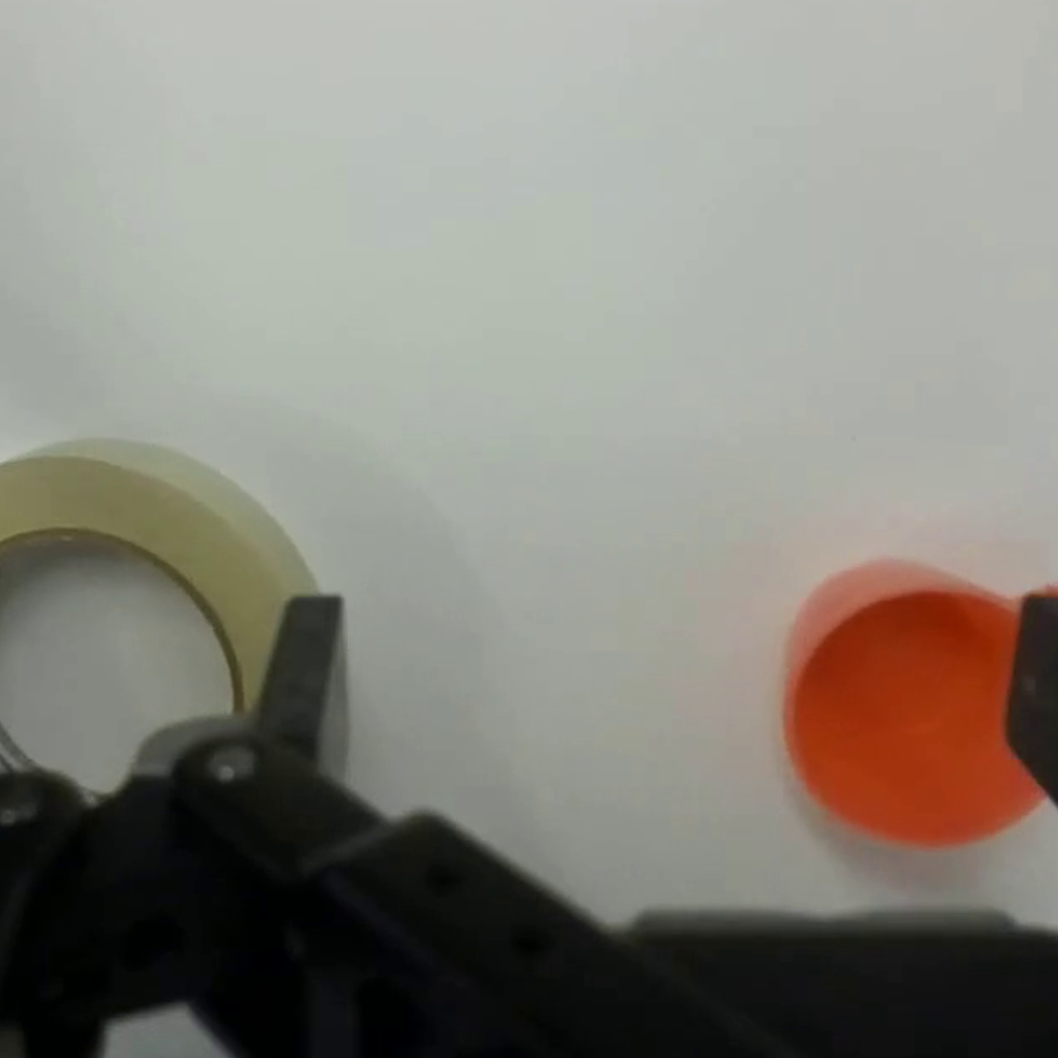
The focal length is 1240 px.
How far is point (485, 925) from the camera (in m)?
0.087
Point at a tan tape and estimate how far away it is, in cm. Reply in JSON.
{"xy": [125, 495], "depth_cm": 29.3}
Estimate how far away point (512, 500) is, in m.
0.306
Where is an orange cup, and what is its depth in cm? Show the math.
Position in the image: (912, 773)
Endpoints: (888, 561), (923, 846)
Size in the image = √((923 − 888)² + (846 − 561)²) = 287 px
Physical size ≈ 6.8 cm
Distance = focal length × physical size / size in the image = 1240 × 6.8 / 287 = 29.4 cm
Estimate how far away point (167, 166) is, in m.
0.297
